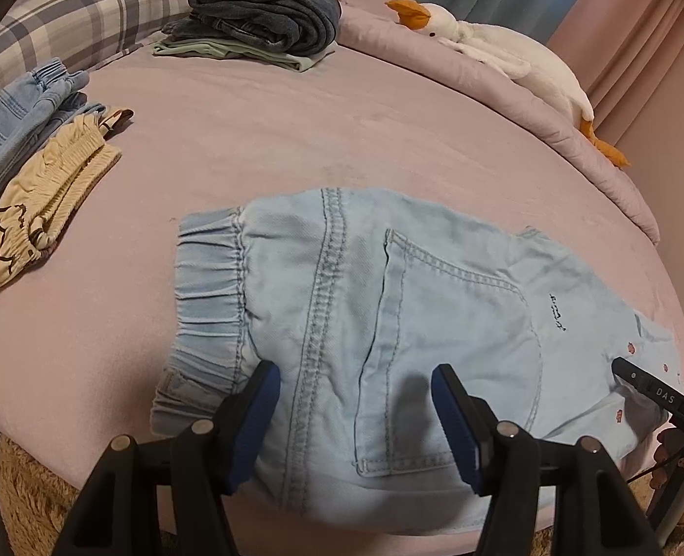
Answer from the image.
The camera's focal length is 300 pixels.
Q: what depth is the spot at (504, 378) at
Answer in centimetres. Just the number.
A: 13.3
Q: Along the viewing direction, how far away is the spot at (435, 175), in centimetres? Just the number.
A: 25.8
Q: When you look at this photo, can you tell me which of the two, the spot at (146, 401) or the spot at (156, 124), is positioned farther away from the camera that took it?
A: spot at (156, 124)
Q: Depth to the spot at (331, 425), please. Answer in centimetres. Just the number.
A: 10.1
